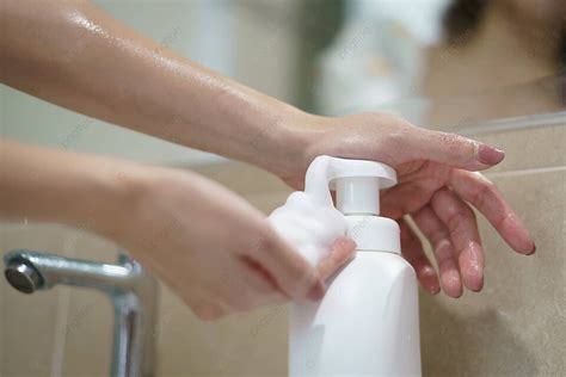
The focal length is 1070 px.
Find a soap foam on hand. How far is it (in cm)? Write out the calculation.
Position in the image: (311, 216)
Opposite edges: (307, 259), (315, 159)
Apparent size = sqrt((315 - 307)^2 + (259 - 159)^2) = 100 px
True size: about 5.7 cm
Distance from the camera = focal length * true size / apparent size = 1070 * 5.7 / 100 = 61.0 cm
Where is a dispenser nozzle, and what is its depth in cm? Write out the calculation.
Position in the image: (360, 184)
Opposite edges: (330, 183), (393, 185)
Apparent size = sqrt((393 - 330)^2 + (185 - 183)^2) = 63 px
True size: about 3.8 cm
Distance from the camera = focal length * true size / apparent size = 1070 * 3.8 / 63 = 64.5 cm
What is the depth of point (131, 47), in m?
0.729
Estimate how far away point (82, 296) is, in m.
0.922
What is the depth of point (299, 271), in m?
0.569
